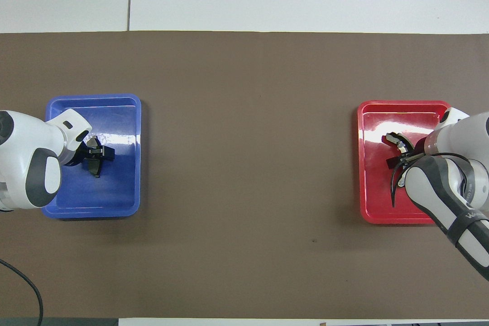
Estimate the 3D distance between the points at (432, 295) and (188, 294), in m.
0.643
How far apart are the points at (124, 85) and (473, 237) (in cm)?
87.8
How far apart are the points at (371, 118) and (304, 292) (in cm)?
51.0
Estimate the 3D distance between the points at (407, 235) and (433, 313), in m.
0.207
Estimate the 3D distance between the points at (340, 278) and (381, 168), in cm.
31.5
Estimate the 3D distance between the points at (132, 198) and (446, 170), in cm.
73.4
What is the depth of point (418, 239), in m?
0.835
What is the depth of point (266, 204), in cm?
84.7
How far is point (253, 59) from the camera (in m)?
0.891
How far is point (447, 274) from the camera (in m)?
0.818
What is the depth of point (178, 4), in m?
0.916
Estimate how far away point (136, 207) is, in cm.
82.4
